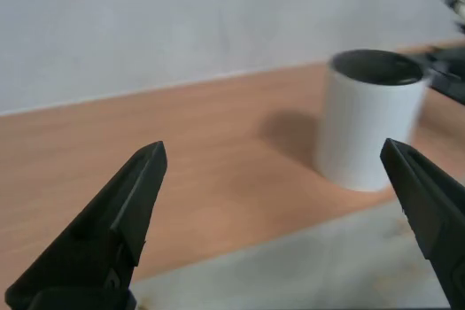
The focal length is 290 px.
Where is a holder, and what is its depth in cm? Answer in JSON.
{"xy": [371, 124], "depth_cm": 41.7}
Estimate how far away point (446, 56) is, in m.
1.035
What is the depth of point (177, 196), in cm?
50.3
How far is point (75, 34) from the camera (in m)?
0.692
